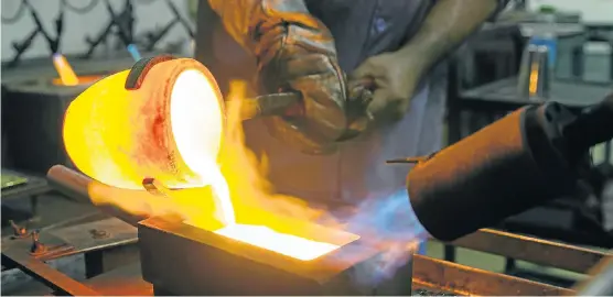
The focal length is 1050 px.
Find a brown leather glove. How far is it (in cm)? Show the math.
Position in the image: (305, 77)
Opposite edges: (283, 20), (324, 153)
Apparent size = sqrt((324 - 283)**2 + (153 - 20)**2) = 139 px
Physical size ~ 20.6 cm
Depth = focal length * physical size / apparent size = 1050 * 20.6 / 139 = 155.6 cm
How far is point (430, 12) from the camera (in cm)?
185.5
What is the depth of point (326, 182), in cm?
188.2
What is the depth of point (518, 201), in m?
1.173
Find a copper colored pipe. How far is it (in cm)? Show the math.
Position in the image: (82, 193)
Opposite edges: (49, 171), (140, 220)
Apparent size = sqrt((140 - 49)**2 + (220 - 171)**2) = 103 px
Physical size ~ 15.1 cm
Depth = focal length * physical size / apparent size = 1050 * 15.1 / 103 = 153.9 cm
